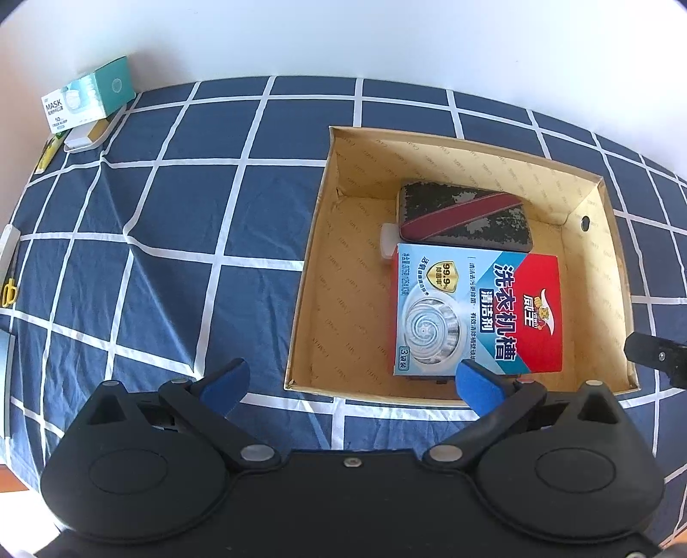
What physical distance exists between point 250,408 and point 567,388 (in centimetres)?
35.4

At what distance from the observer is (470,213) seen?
0.315 metres

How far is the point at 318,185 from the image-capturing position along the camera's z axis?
1.268 feet

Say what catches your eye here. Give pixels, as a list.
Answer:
- cardboard box (320, 274)

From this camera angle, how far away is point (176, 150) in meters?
0.413

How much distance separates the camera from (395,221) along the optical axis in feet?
1.193

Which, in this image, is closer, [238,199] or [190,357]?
[190,357]

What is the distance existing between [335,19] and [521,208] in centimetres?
38.7

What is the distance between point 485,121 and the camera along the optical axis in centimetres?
43.4

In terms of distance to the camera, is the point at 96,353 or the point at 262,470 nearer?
the point at 262,470

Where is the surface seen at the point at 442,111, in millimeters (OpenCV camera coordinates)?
(144, -274, 439)

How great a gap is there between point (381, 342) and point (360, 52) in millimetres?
446

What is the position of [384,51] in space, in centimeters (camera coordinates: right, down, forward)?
(5.2, -37.2, 41.2)

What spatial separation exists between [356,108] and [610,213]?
38.1 cm

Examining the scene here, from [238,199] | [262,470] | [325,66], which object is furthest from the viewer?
[325,66]

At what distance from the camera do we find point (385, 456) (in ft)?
0.198

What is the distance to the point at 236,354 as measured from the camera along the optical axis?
316mm

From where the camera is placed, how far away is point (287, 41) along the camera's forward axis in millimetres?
405
